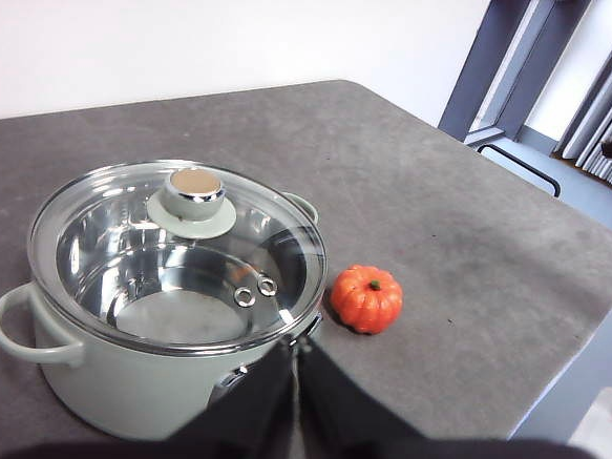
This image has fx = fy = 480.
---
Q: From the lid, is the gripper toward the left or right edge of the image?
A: Right
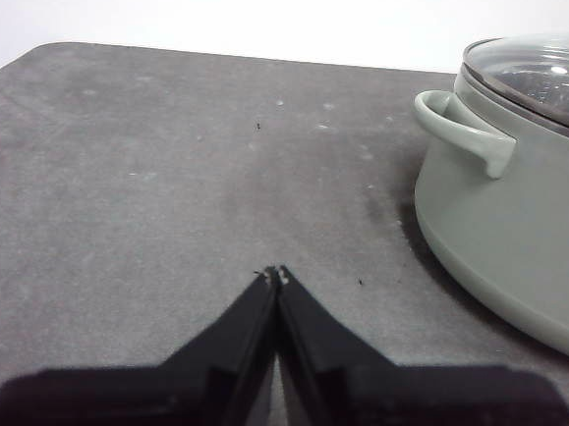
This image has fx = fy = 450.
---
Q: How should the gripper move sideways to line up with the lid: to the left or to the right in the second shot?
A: Right
